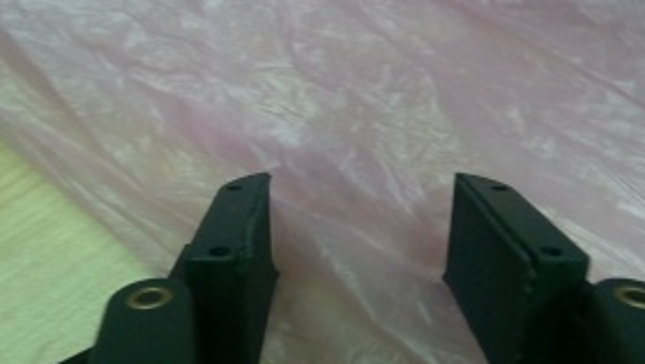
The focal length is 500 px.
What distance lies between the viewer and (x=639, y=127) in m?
0.115

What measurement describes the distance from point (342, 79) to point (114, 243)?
65 mm

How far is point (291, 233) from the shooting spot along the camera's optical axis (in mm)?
100

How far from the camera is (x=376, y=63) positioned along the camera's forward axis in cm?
12.5

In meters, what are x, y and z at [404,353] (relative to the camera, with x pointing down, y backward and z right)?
(0.032, -0.090, 0.015)

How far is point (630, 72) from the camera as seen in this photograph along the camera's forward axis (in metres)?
0.124

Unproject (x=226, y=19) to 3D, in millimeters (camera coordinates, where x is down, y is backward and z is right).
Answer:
(-43, -134, -25)

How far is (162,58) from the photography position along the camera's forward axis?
0.417ft

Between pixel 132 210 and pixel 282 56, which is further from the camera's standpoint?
pixel 282 56

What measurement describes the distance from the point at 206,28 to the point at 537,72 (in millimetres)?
84

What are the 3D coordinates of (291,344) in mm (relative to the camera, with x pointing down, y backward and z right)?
(31, -93, -6)

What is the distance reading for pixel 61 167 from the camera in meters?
0.112

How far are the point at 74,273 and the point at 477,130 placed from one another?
0.098 m

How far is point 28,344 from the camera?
10.6 cm

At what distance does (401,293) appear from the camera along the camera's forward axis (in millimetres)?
96

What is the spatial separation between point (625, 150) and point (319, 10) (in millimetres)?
82

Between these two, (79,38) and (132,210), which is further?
(79,38)

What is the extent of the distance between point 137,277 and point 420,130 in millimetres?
70

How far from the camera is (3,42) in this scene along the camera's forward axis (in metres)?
0.125

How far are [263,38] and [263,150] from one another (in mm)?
35
